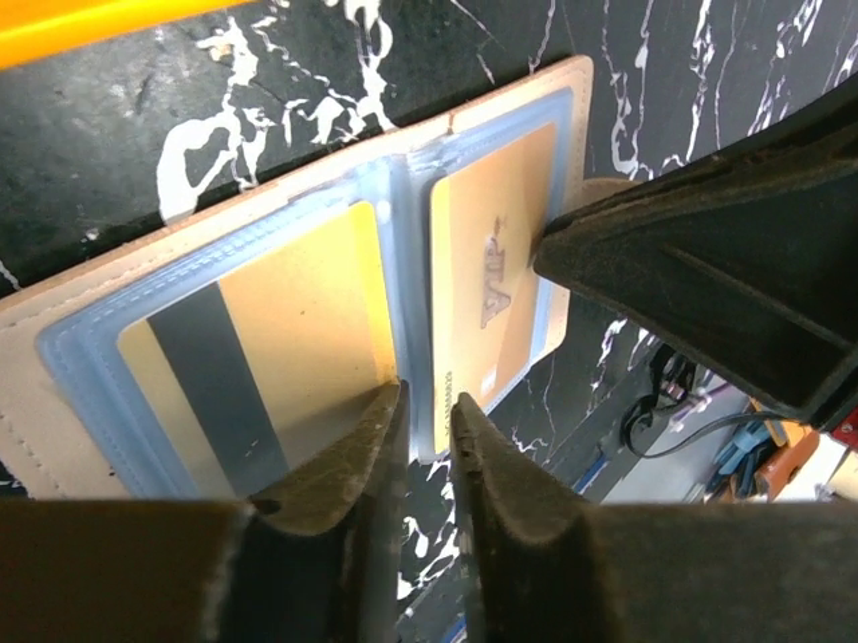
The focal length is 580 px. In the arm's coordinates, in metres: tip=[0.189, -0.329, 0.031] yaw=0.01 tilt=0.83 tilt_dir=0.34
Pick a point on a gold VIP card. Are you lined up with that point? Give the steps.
Gold VIP card: at (262, 361)
Spot straight below the gripper: (385, 369)
Error right in the image: about -0.038 m
Error up in the image: about 0.029 m
Image right, in the arm's axes = (cos(yaw), sin(yaw)) = (cos(0.01), sin(0.01)) = (1.000, 0.010)
Image up, in the arm's axes = (-sin(yaw), cos(yaw)) = (-0.010, 1.000)
Move = error right * image right + error up * image up = -0.038 * (1.000, 0.010) + 0.029 * (-0.010, 1.000) = (-0.038, 0.029) m
Target = tip + move = (0.189, -0.329) + (-0.038, 0.029) = (0.151, -0.300) m
Length of the move = sqrt((-0.038)^2 + 0.029^2) = 0.048 m
Lined up (within 0.02 m)? 0.048 >= 0.02, so no
